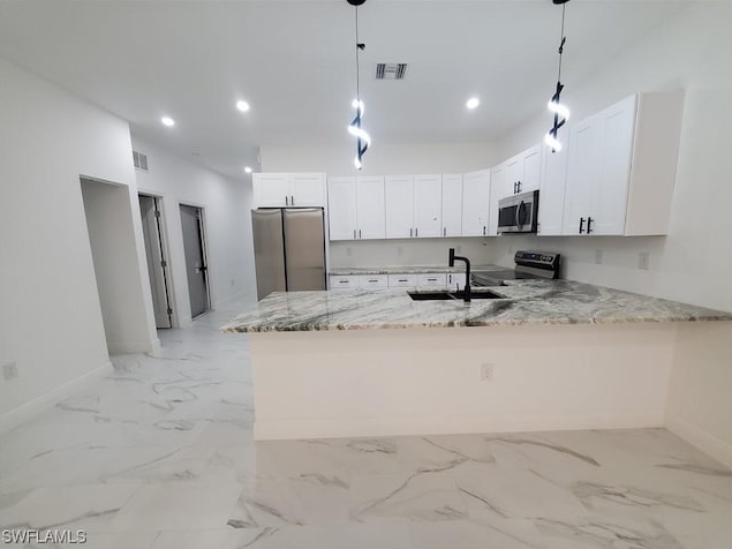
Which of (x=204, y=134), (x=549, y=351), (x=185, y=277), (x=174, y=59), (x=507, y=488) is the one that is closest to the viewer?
(x=507, y=488)

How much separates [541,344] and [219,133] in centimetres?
432

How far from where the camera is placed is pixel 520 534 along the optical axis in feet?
4.28

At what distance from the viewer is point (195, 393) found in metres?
2.60

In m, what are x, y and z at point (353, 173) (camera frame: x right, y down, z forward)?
(-0.20, -1.57, 4.41)

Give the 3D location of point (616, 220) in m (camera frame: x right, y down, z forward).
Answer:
(1.86, -0.39, 2.08)

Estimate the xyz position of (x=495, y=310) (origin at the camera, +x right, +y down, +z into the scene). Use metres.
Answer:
(0.81, 0.23, 1.77)

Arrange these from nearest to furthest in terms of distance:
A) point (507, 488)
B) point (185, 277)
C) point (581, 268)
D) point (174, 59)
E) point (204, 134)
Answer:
1. point (507, 488)
2. point (174, 59)
3. point (581, 268)
4. point (204, 134)
5. point (185, 277)

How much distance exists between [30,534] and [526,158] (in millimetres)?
4618

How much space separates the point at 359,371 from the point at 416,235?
2781 mm

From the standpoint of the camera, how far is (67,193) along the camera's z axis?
8.57 feet

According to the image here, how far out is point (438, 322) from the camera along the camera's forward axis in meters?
1.58

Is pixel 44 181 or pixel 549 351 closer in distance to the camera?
pixel 549 351

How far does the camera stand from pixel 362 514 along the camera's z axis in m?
1.41

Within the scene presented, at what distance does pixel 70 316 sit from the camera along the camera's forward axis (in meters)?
2.62

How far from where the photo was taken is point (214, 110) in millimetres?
3088

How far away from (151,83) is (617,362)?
14.5 feet

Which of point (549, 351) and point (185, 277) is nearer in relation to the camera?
point (549, 351)

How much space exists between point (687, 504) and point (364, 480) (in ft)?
5.44

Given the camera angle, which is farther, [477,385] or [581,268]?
[581,268]

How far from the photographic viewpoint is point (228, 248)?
622 cm

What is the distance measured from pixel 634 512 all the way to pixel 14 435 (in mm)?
3956

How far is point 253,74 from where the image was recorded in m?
2.47
